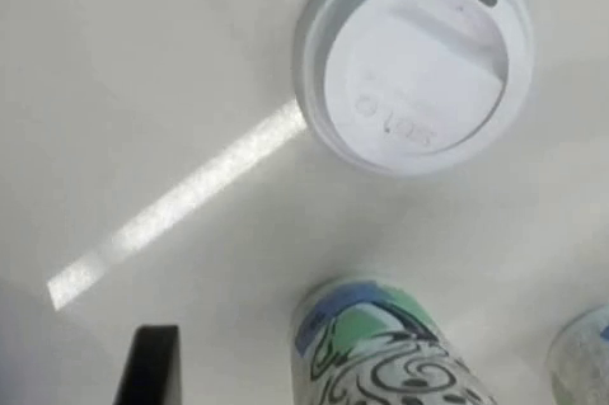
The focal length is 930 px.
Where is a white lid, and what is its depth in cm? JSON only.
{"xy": [415, 26], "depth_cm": 33.1}
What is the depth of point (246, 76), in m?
0.352
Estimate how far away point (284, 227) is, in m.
0.385
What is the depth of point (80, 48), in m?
0.340
